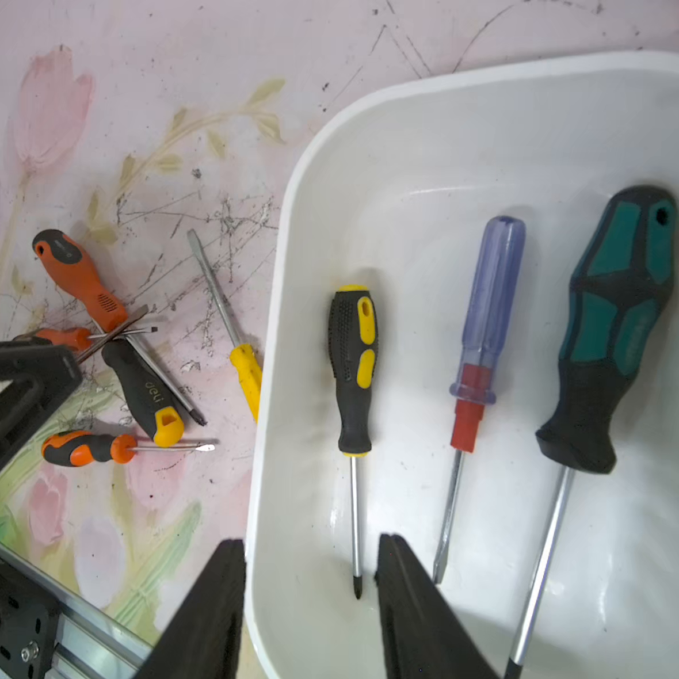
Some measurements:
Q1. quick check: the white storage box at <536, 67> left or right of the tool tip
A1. Easy: right.

